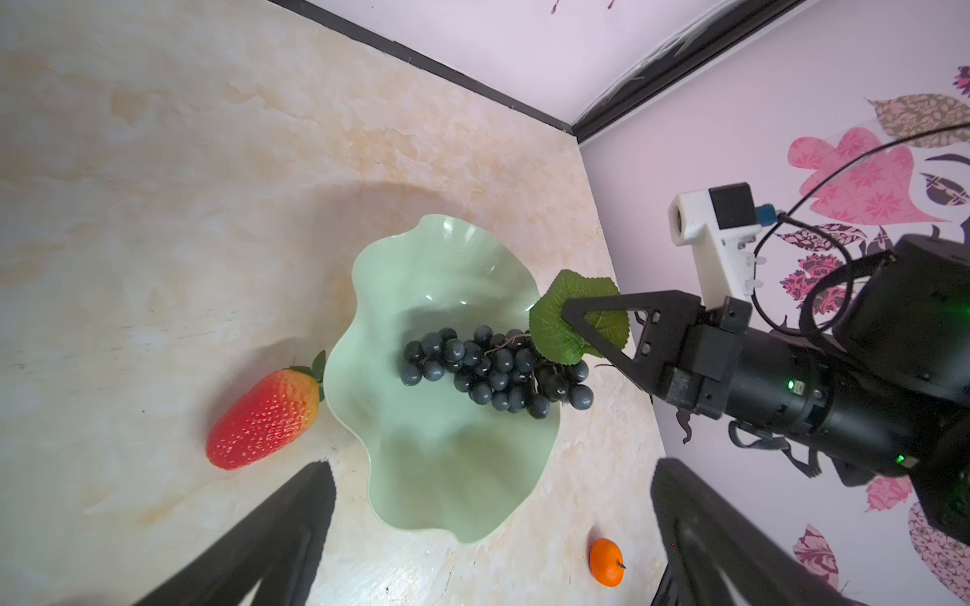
Input: Which object is more distant from the gripper's fingertips, the orange-coloured fruit at column 608, row 566 or the red strawberry at column 274, row 413?
Output: The orange-coloured fruit.
Input: In camera terms, the target is the green leaf at column 561, row 344: what left/right, up/down and forward/back move should the orange-coloured fruit at column 608, row 566 make to get there?
Output: Left: 8.2 cm, up: 25.9 cm, back: 13.8 cm.
Input: Is the pale green fruit bowl at column 459, row 457 a place that the red strawberry at column 274, row 413 reaches by moving closer to the camera or farther from the camera?
Output: Farther.
